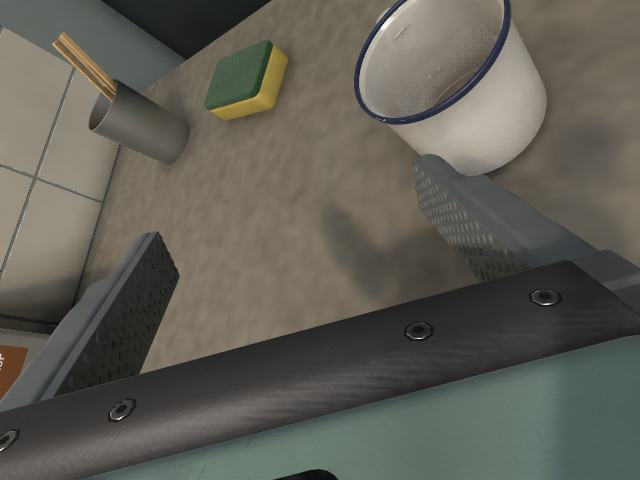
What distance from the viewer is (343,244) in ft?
1.063

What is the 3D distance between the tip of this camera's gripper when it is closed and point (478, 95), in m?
0.111

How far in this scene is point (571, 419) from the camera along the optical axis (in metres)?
0.048

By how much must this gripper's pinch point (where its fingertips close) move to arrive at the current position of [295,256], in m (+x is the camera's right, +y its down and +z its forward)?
(-0.008, 0.023, 0.170)

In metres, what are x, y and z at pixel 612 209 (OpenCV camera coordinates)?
(0.147, -0.015, 0.213)

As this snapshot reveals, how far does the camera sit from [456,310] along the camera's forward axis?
70 millimetres

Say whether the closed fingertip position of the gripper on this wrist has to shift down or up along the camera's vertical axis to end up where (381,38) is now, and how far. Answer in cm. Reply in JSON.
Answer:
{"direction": "up", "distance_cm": 11.2}

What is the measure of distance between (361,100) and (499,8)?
3.27 inches

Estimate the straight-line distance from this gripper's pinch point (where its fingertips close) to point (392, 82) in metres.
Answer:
0.140

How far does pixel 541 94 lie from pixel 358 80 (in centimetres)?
10.4

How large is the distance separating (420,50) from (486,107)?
0.081 meters

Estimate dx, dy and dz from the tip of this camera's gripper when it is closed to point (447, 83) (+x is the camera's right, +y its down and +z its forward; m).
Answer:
(0.102, -0.101, 0.112)

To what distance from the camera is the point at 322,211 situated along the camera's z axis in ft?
1.149

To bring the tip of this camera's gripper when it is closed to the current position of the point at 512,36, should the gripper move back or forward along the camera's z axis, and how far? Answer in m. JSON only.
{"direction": "forward", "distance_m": 0.021}

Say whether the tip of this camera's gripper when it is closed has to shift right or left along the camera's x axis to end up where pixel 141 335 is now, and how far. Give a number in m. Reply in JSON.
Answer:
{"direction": "left", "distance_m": 0.048}

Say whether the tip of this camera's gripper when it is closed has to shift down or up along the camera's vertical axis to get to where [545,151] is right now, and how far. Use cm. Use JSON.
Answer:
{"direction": "up", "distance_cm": 4.2}

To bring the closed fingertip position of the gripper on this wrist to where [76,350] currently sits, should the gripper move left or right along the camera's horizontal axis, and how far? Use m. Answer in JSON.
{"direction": "left", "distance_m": 0.052}

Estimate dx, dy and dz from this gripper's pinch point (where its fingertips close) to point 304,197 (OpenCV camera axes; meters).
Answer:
(-0.001, -0.028, 0.186)

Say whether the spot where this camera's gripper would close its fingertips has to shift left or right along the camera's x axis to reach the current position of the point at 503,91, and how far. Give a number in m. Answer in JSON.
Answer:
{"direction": "right", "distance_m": 0.104}

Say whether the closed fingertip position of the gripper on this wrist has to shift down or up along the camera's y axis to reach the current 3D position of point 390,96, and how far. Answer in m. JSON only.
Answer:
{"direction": "up", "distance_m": 0.083}
